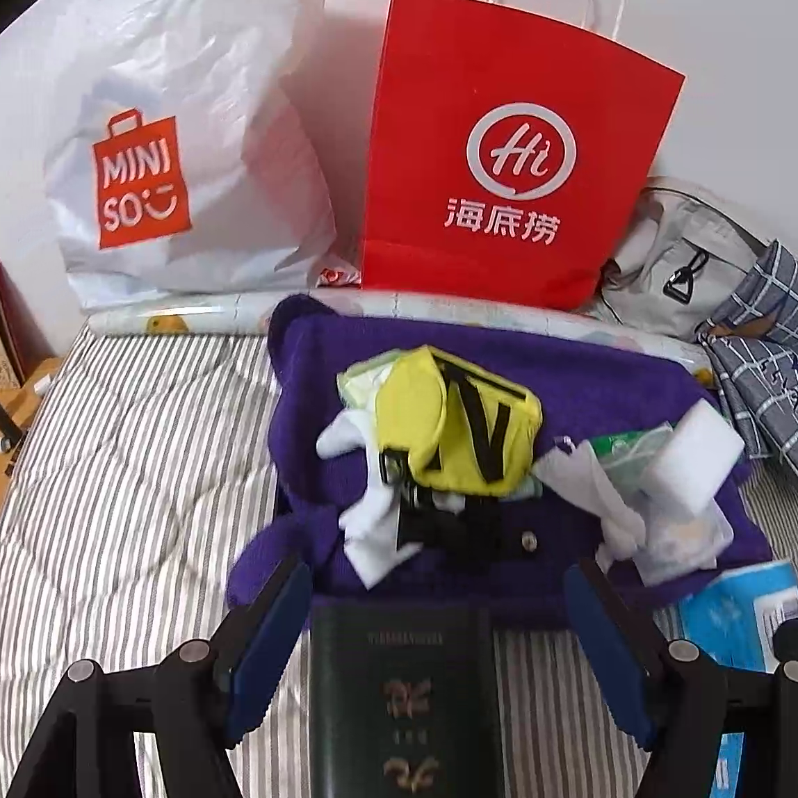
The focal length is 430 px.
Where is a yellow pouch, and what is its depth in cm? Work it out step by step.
Position in the image: (493, 420)
Opposite edges: (443, 491), (467, 362)
Apparent span = √((467 - 443)² + (491 - 362)²) = 131 px
Physical span ≈ 7.4 cm
Distance from the camera = focal length · physical span / apparent span = 430 · 7.4 / 131 = 24.3 cm
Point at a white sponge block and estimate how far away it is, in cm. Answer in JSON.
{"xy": [690, 468], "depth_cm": 25.3}
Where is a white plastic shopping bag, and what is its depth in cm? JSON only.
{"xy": [185, 176], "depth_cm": 19.6}
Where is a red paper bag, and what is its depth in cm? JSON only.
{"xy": [516, 128], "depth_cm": 24.2}
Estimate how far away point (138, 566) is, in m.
0.205
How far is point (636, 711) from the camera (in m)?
0.064
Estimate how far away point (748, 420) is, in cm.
33.1
